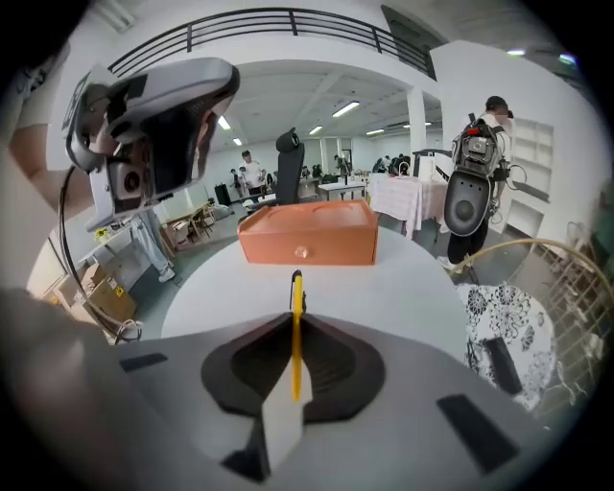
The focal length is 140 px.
Is the distance from the camera to the surface at column 399, row 286 smaller than the distance from the camera to the surface at column 285, row 214?
(1) Yes (2) No
Answer: 1
I'm trying to figure out if the orange box near column 307, row 232 or the surface at column 339, row 145 is closer to the camera. Which?
(1) the orange box near column 307, row 232 (2) the surface at column 339, row 145
Answer: 1
I need to know which of the surface at column 215, row 226 and the surface at column 375, row 146 is farther from the camera.
(1) the surface at column 215, row 226 (2) the surface at column 375, row 146
Answer: 2
Given the surface at column 313, row 188 and the surface at column 328, row 255, return the one closer to the camera.
(1) the surface at column 328, row 255 (2) the surface at column 313, row 188
Answer: 1
I need the actual distance from the surface at column 215, row 226 to the orange box near column 307, row 232, not the on-screen one.
(1) 3.97 m (2) 7.00 m
Answer: 1
Not the pixel distance, the real one: how far is the surface at column 313, row 188 from the surface at column 285, row 214?
(1) 32.30 m (2) 4.25 m (3) 8.35 m (4) 16.42 m
Answer: 2
